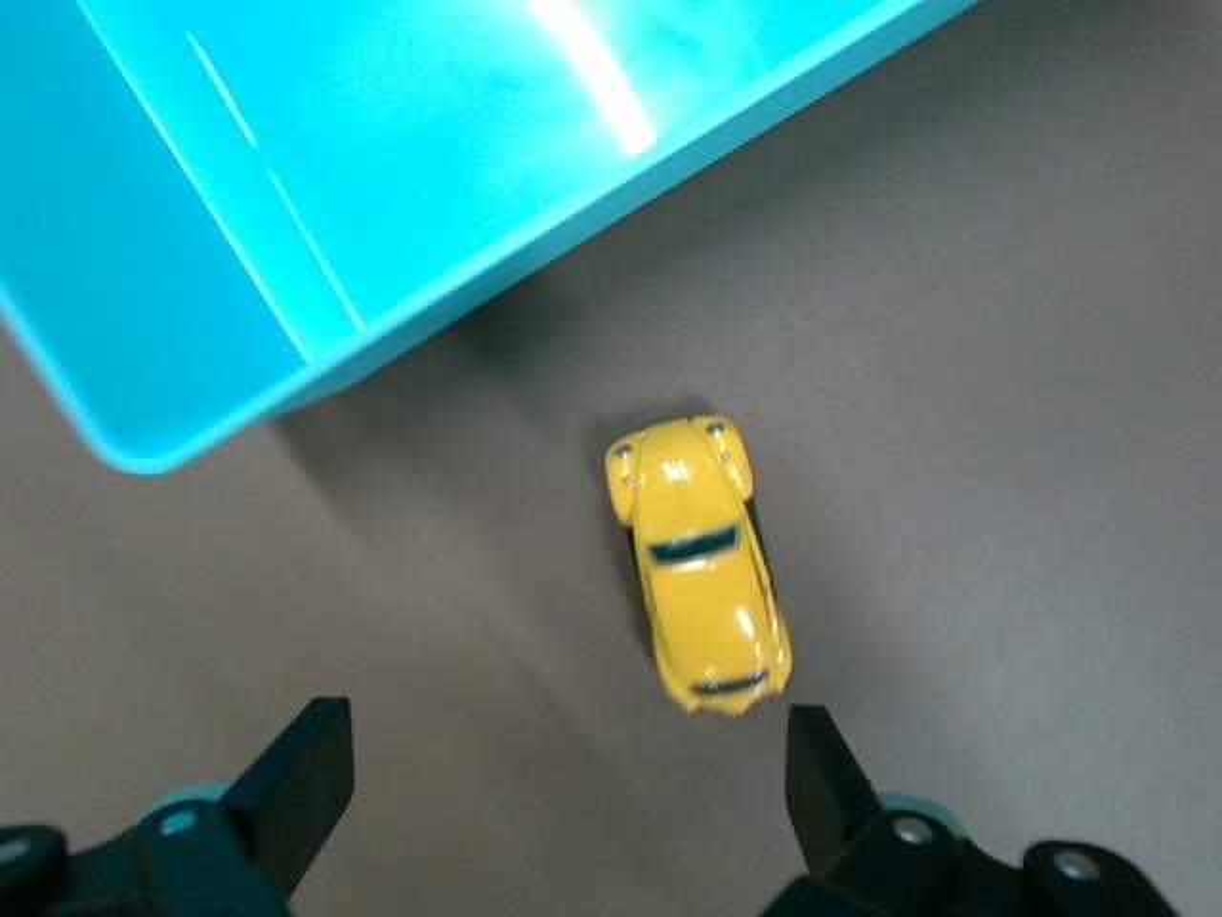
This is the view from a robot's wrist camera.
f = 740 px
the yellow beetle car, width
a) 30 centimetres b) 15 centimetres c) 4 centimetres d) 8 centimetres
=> c
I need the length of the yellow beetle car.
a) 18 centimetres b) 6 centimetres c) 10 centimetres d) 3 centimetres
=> c
